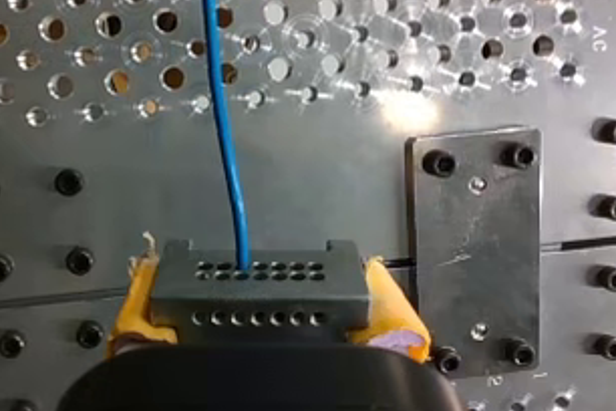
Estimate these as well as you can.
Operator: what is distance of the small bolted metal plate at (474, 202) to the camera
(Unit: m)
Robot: Estimated at 0.235 m.
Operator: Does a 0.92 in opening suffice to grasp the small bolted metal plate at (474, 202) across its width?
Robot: No
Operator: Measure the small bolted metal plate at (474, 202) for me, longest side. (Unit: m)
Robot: close to 0.099 m
